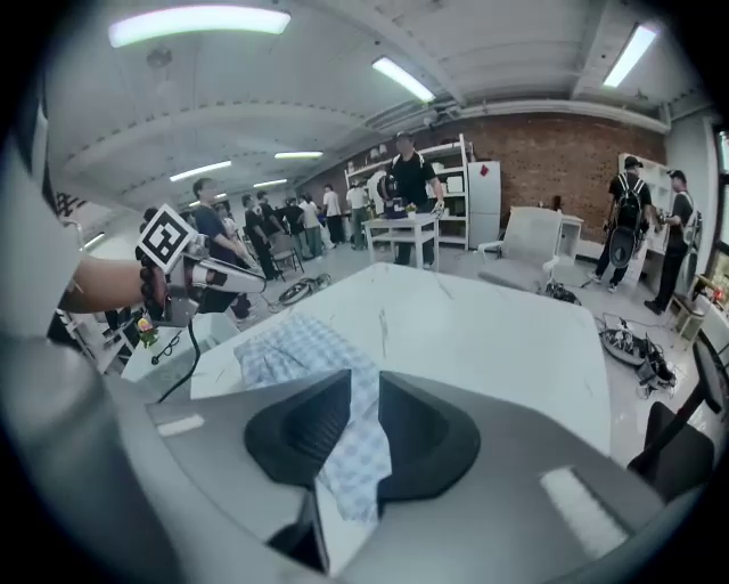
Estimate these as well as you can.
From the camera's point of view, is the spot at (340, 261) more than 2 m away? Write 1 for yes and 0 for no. 1
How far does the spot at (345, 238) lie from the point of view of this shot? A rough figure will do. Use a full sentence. The estimated depth of the spot at (345, 238) from the camera is 5.1 m.
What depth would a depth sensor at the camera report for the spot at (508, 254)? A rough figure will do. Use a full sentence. The spot at (508, 254) appears at a camera distance of 1.3 m.
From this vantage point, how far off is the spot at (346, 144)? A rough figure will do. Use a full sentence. Relative to the camera, the spot at (346, 144) sits at a depth of 3.9 m.
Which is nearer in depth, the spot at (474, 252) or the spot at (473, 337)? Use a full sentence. The spot at (474, 252) and the spot at (473, 337) differ in depth, and the closer of them is the spot at (473, 337).
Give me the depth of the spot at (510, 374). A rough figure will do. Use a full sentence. Measured from the camera, the spot at (510, 374) is 0.2 m away.
